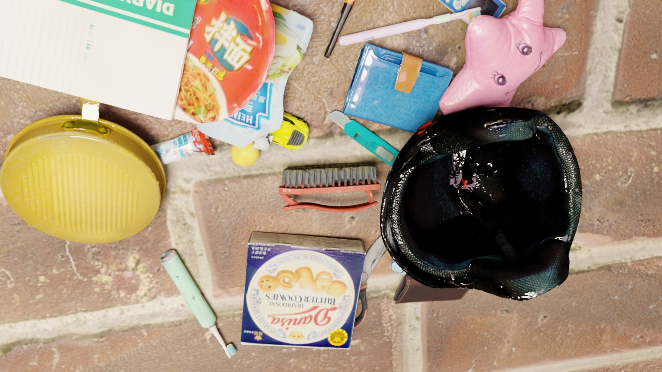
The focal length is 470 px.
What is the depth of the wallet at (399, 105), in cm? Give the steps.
Endpoints: (352, 77), (438, 104)
Actual size: about 12.7 cm
Size in the image = sqrt((438 - 352)^2 + (104 - 77)^2) = 90 px
Depth = focal length * actual size / size in the image = 470 * 12.7 / 90 = 66.3 cm
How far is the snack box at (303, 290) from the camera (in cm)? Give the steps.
Endpoints: (244, 290), (359, 290)
Actual size: about 18.3 cm
Size in the image = 359 - 244 = 115 px
Depth = focal length * actual size / size in the image = 470 * 18.3 / 115 = 74.8 cm
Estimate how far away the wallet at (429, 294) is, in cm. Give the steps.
Endpoints: (395, 294), (468, 289)
Actual size: about 12.2 cm
Size in the image = sqrt((468 - 395)^2 + (294 - 289)^2) = 73 px
Depth = focal length * actual size / size in the image = 470 * 12.2 / 73 = 78.5 cm
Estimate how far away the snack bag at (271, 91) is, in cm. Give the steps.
Endpoints: (305, 16), (227, 143)
Actual size: about 19.5 cm
Size in the image = sqrt((305 - 227)^2 + (143 - 16)^2) = 149 px
Depth = focal length * actual size / size in the image = 470 * 19.5 / 149 = 61.5 cm
